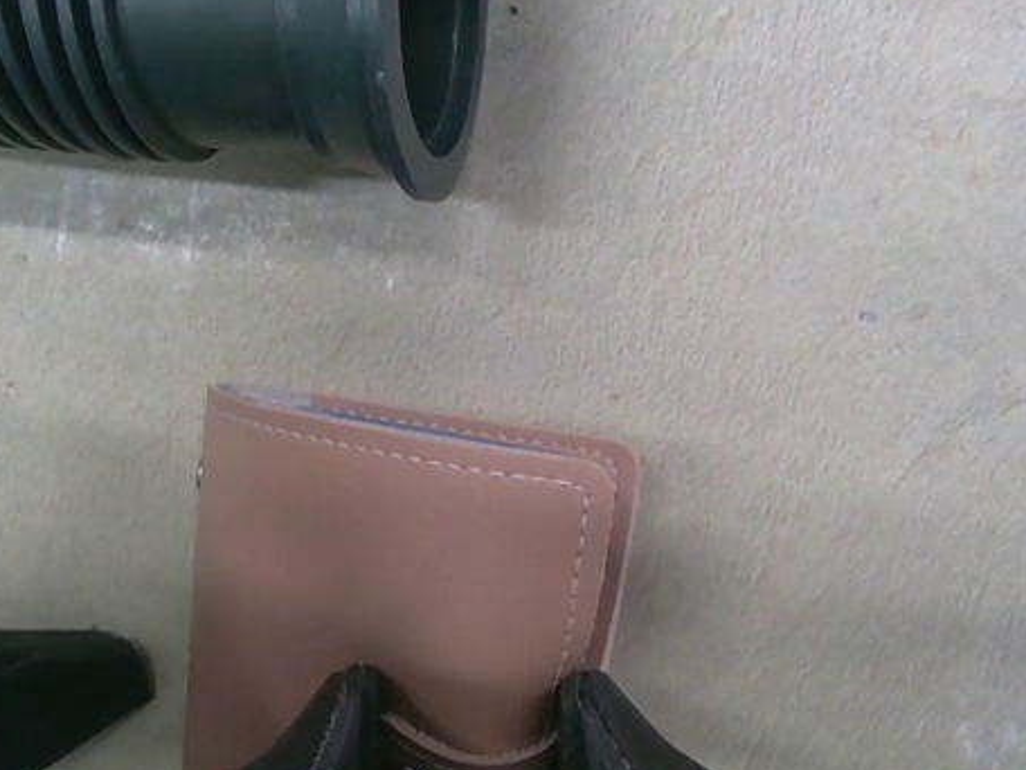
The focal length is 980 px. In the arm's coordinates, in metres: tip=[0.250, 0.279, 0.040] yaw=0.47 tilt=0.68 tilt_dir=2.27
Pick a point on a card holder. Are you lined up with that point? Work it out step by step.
Card holder: pixel (417, 557)
Where the gripper would land if lowered vertically: (475, 664)
Error right in the image ≈ -0.009 m
Error up in the image ≈ 0.016 m
Image right, in the arm's axes = (cos(yaw), sin(yaw)) = (cos(0.47), sin(0.47)) = (0.892, 0.453)
Image up, in the arm's axes = (-sin(yaw), cos(yaw)) = (-0.453, 0.892)
Move = error right × image right + error up × image up = -0.009 × (0.892, 0.453) + 0.016 × (-0.453, 0.892) = (-0.015, 0.010) m
Target = tip + move = (0.250, 0.279) + (-0.015, 0.010) = (0.235, 0.289) m
Length of the move = √((-0.015)² + 0.010²) = 0.018 m
Lined up (within 0.02 m)? 0.018 < 0.02, so yes
